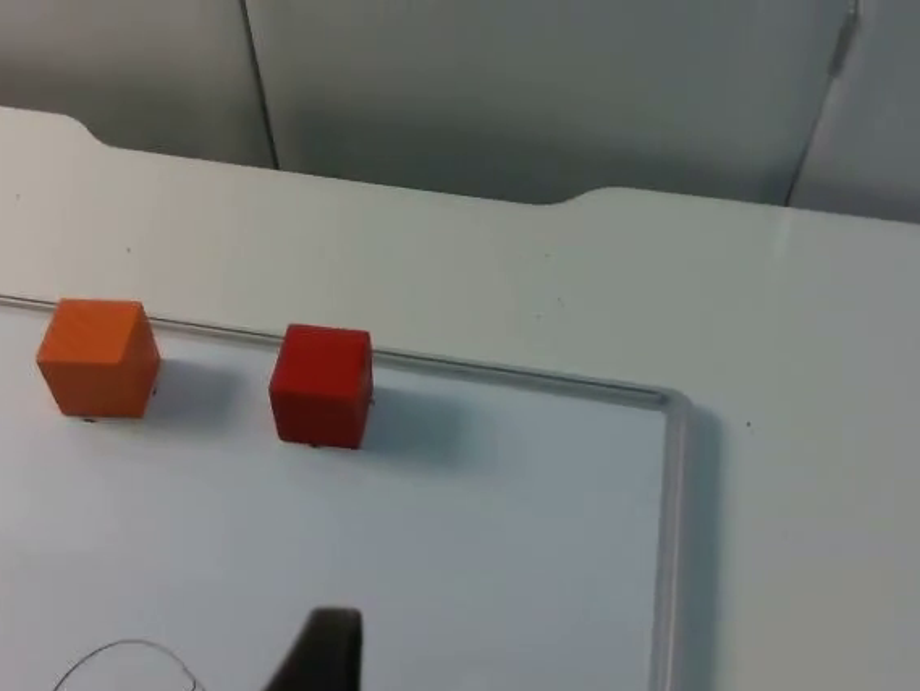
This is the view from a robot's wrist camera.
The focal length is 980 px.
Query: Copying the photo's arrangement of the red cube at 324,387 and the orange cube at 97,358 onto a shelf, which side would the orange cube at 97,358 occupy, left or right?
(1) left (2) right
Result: (1)
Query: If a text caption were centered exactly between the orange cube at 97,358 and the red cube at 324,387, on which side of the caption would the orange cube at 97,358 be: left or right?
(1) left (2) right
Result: (1)
